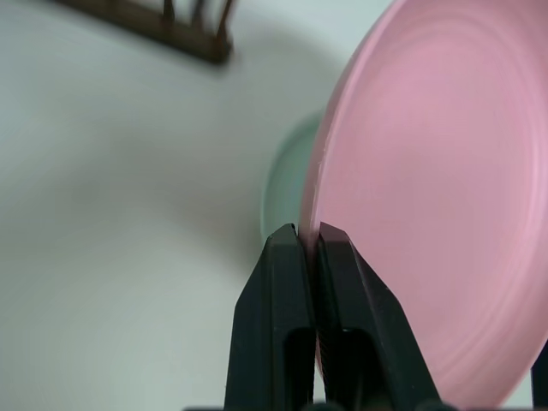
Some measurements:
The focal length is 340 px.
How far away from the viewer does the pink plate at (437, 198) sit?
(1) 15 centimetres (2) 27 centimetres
(1) 15 centimetres
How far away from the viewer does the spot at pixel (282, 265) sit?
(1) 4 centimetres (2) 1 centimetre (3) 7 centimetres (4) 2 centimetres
(3) 7 centimetres
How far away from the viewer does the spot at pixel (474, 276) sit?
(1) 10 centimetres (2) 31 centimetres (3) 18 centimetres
(3) 18 centimetres
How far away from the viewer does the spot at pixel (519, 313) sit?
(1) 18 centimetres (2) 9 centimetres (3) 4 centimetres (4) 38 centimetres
(1) 18 centimetres
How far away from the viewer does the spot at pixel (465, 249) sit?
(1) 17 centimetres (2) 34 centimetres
(1) 17 centimetres
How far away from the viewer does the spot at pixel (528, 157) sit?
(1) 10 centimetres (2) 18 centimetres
(2) 18 centimetres
